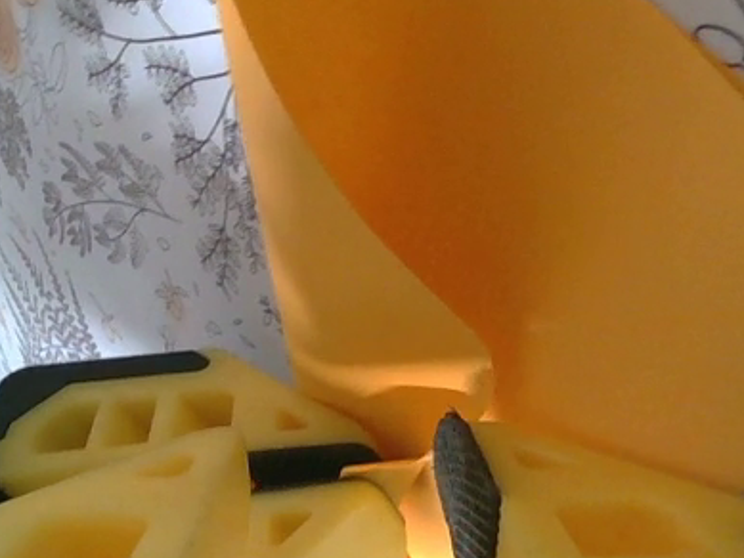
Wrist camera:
whats the distance gripper tips -> the orange paper sheet @ column 536, row 220
Answer in centimeters. Answer in JSON.
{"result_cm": 3.9}
